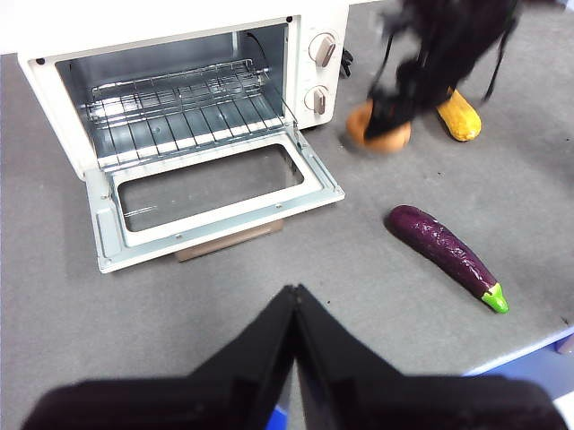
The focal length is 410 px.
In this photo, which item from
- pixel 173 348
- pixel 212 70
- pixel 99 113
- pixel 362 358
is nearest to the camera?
pixel 362 358

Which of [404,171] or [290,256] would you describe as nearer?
[290,256]

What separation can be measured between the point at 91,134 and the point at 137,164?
0.209 ft

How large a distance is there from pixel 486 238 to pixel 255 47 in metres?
0.44

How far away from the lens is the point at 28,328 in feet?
1.41

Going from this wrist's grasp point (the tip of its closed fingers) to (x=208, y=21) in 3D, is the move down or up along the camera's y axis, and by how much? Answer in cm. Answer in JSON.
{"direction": "up", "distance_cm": 23.5}

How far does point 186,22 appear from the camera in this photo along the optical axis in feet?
1.40

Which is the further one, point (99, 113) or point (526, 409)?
point (99, 113)

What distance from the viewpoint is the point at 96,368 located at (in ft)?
1.34

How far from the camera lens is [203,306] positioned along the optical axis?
455 millimetres

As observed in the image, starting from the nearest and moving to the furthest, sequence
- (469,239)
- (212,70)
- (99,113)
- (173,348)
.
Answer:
(173,348)
(469,239)
(99,113)
(212,70)

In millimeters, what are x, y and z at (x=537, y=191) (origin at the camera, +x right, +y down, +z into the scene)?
(350, -35, 588)

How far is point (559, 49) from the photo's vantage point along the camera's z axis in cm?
84.2

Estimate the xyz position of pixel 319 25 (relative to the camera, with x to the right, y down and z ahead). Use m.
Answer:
(0.031, -0.226, 0.486)

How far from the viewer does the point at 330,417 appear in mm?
72

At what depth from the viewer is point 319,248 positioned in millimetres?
511

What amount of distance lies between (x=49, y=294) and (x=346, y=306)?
0.33 meters

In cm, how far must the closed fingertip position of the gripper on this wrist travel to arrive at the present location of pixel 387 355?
34.3

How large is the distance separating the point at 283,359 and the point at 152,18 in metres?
0.42

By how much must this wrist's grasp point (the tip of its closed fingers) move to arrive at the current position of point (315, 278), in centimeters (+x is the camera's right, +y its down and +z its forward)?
(2.5, 4.5, 36.1)

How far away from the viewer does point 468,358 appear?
43.1cm

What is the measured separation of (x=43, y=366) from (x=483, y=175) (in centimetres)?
60.3

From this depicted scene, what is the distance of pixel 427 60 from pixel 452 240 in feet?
0.69

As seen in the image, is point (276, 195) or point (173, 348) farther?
point (276, 195)

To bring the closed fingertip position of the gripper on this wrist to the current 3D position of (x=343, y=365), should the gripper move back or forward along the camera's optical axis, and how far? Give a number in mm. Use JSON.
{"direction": "back", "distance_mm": 42}

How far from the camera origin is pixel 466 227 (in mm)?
541

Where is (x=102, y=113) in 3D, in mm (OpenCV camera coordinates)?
(-271, -145, 582)
